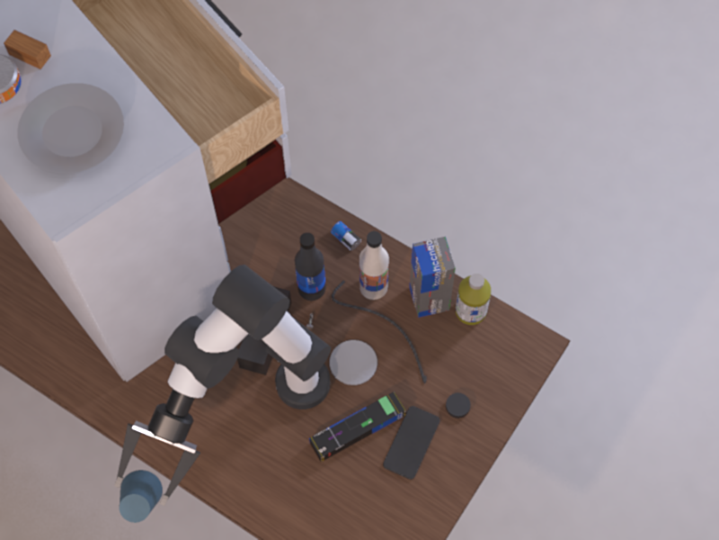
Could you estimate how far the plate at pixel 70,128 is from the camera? 2.05 m
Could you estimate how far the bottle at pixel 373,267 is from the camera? 2.48 m
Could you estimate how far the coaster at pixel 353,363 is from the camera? 2.54 m
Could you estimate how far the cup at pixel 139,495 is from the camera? 2.08 m
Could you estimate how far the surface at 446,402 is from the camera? 2.49 m
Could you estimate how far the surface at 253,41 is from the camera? 3.86 m
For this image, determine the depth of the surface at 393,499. 2.42 m
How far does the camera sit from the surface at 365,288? 2.57 m
